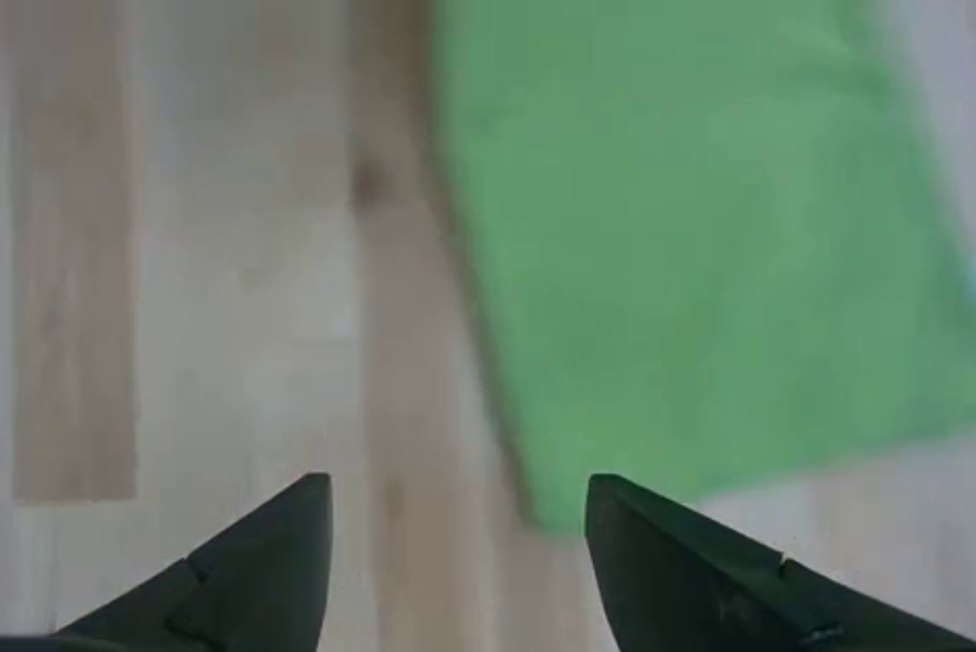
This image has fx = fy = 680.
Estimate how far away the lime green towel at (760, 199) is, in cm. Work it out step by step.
Physical span ≈ 20.1 cm
Opposite edges: (476, 275), (928, 155)
Span in pixels = √((928 − 476)² + (275 − 155)²) = 468 px
Depth = focal length × physical span ÷ span in pixels = 680 × 20.1 ÷ 468 = 29.2 cm
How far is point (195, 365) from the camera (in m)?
0.264
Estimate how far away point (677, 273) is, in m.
0.276
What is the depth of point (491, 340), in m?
0.270
